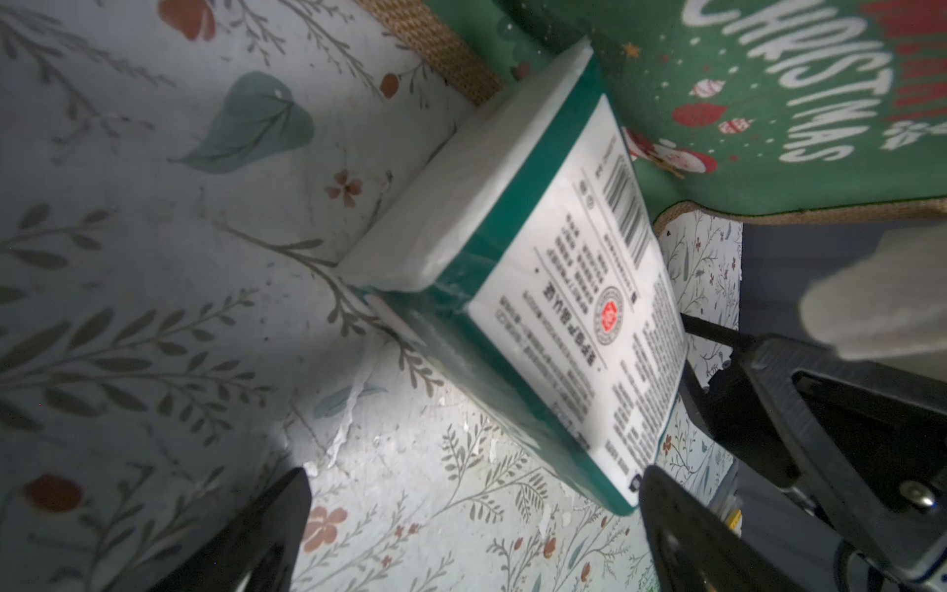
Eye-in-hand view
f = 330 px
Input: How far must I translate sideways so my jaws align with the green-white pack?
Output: 0.7 cm to the right
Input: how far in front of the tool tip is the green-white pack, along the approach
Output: 0.5 cm
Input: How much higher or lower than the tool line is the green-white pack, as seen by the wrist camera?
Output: 6.1 cm up
